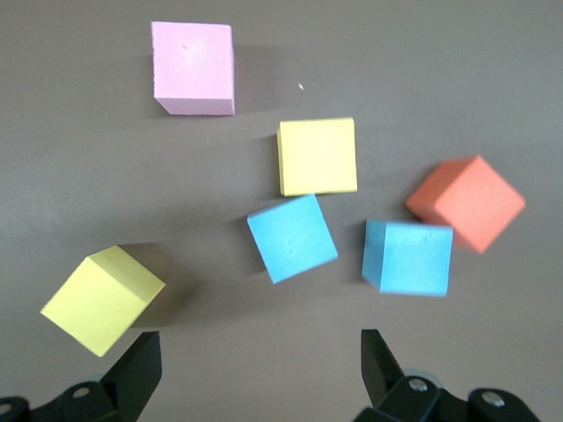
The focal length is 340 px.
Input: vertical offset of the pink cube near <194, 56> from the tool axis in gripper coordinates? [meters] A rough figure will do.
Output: Up: 0.17 m.
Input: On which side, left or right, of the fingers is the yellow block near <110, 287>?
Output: Left.
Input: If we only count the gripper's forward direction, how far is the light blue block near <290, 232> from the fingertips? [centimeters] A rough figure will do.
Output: 13 cm.
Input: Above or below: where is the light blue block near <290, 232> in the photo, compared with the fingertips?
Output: Above.
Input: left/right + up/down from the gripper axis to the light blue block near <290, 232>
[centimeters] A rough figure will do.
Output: Right: 2 cm; up: 3 cm.
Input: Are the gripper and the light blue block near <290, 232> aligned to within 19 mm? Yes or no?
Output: No.
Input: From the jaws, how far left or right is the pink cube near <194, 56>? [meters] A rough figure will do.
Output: Left: 0.06 m.
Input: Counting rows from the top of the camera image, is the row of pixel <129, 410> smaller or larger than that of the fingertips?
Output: Larger.
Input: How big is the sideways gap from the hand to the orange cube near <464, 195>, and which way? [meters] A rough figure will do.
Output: Right: 0.17 m.
